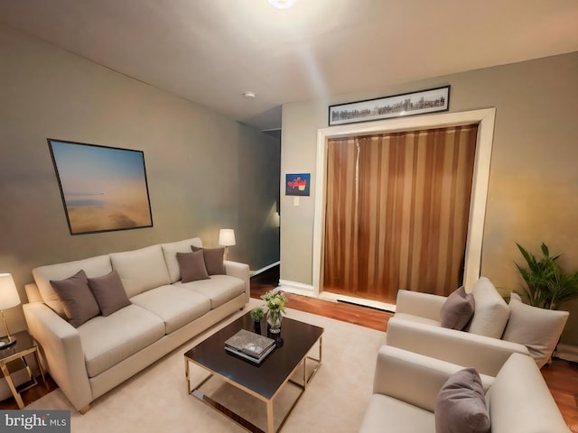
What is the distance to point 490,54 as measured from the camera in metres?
2.17

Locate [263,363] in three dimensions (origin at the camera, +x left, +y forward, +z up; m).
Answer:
(0.18, 1.64, -1.01)

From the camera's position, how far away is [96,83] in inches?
94.1

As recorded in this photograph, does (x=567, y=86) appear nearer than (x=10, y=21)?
No

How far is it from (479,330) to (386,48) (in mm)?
2326

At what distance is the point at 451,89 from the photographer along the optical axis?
8.41 feet

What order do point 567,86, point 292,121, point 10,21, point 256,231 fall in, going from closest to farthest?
point 10,21, point 567,86, point 292,121, point 256,231

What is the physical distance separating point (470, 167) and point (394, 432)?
2.73 metres

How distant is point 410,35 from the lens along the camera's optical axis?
1.92 meters

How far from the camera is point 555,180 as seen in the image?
88.0 inches

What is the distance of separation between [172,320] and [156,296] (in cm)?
45

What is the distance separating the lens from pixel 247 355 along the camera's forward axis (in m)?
1.68

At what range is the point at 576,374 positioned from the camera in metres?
2.06

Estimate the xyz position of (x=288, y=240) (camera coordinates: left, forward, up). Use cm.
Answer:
(1, 369, -37)

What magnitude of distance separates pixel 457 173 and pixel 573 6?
58.1 inches

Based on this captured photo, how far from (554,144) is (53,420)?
4.53 metres

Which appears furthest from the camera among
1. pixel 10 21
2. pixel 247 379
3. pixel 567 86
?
pixel 567 86

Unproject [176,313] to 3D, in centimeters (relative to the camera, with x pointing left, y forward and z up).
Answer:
(104, 221, -90)

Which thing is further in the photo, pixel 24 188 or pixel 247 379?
pixel 24 188

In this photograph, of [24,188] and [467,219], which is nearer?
[24,188]

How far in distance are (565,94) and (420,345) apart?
2.61 meters

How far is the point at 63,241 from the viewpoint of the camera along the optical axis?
88.4 inches

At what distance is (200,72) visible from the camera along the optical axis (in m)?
2.54
